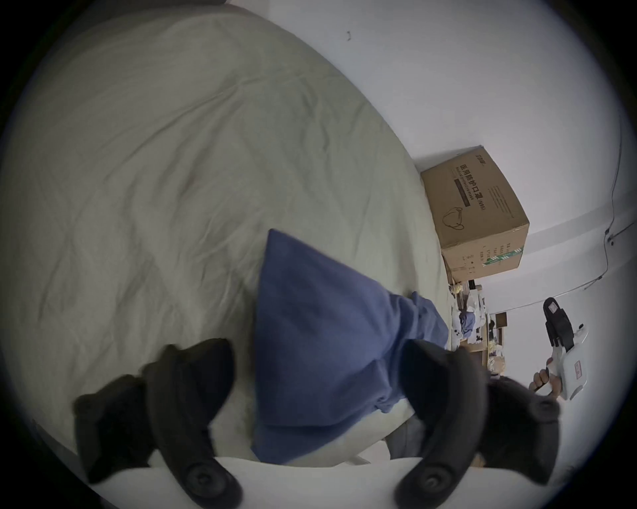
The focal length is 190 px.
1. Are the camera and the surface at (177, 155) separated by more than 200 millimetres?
nope
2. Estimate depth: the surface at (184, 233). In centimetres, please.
10.1 centimetres
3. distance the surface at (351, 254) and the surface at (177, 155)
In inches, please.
8.0 inches
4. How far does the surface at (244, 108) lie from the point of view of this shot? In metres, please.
0.158 metres
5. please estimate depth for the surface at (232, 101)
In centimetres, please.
14.8 centimetres
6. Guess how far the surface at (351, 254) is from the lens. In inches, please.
8.8 inches
